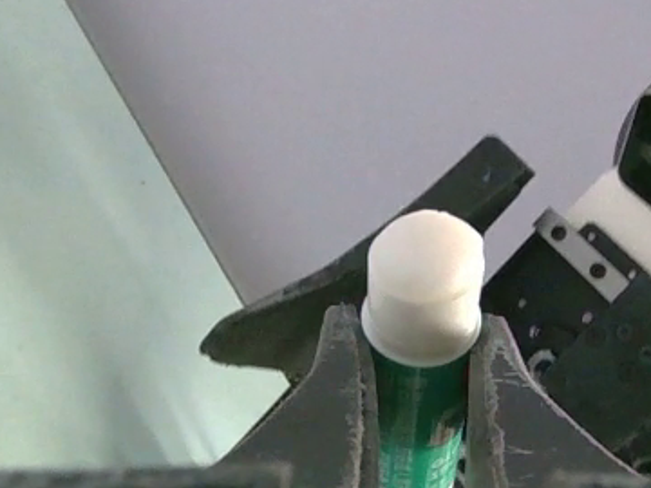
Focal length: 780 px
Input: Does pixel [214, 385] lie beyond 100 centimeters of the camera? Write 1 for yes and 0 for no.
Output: 0
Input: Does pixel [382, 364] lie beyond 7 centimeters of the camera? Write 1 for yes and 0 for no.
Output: 1
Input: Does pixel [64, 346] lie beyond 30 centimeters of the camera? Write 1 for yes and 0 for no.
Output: 1
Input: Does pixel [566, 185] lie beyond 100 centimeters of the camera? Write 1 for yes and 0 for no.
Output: 0
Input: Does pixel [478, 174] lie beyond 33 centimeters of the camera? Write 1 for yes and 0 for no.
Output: 0
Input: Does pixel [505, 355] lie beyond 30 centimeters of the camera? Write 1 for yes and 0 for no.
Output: 0
